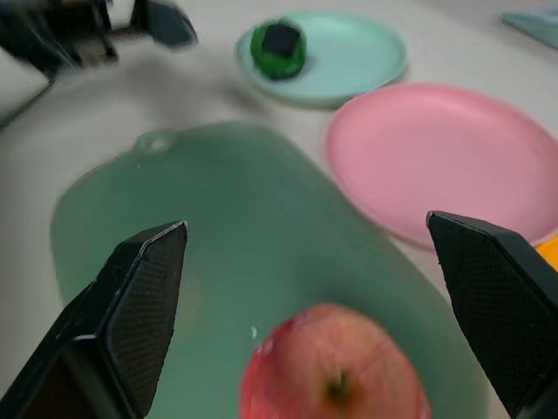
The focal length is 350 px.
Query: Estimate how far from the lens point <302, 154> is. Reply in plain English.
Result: The range from the camera to point <302, 154> is 31.8 cm.
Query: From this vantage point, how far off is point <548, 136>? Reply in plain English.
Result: As far as I can tell, point <548, 136> is 29.7 cm from the camera.
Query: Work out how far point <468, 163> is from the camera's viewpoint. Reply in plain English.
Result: The range from the camera to point <468, 163> is 30.3 cm.
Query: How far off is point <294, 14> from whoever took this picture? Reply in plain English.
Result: The camera is separated from point <294, 14> by 45.6 cm.
